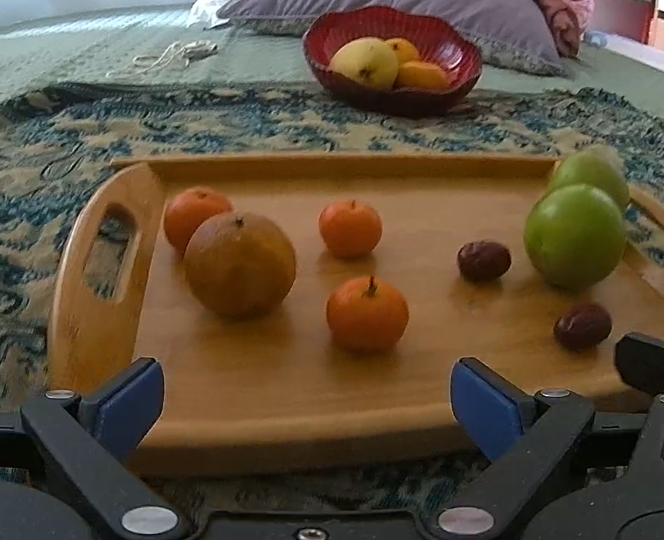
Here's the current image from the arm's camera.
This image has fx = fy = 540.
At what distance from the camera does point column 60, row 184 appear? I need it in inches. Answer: 14.6 inches.
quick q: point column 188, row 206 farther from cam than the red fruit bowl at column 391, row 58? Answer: No.
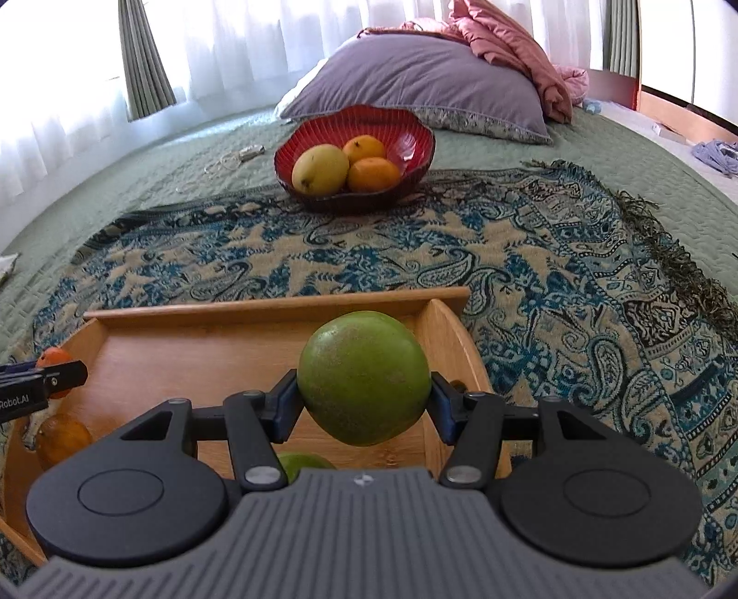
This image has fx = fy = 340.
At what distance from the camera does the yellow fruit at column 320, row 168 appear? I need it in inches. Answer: 15.4 inches.
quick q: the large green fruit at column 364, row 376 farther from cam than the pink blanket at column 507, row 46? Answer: No.
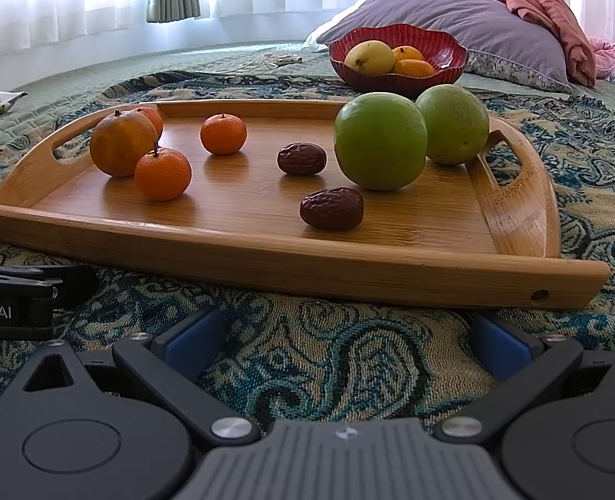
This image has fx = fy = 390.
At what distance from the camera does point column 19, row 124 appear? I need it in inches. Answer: 20.2 inches.
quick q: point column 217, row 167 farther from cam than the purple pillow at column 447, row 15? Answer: No.
